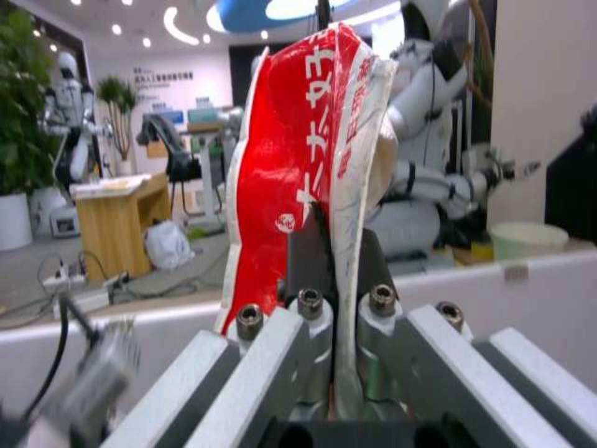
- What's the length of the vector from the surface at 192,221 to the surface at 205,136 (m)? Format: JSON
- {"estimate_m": 0.56}
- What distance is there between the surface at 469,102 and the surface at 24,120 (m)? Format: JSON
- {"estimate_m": 3.46}
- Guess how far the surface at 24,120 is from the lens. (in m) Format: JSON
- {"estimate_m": 2.46}
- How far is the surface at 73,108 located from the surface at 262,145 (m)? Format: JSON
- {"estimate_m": 3.32}
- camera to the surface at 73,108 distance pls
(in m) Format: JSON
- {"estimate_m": 2.70}
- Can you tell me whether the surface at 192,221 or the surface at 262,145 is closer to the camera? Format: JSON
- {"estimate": "surface at 262,145"}
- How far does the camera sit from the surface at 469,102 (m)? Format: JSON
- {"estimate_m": 2.16}
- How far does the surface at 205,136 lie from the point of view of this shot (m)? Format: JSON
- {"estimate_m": 2.46}
